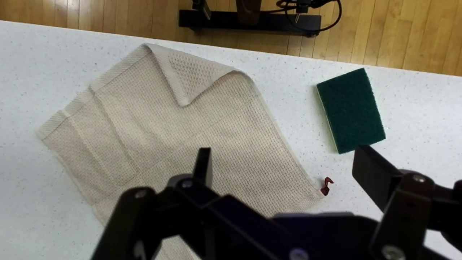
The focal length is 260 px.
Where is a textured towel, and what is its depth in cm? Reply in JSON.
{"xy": [172, 103], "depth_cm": 40.9}
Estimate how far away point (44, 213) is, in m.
0.446
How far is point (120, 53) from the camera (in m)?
0.404
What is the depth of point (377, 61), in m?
1.191
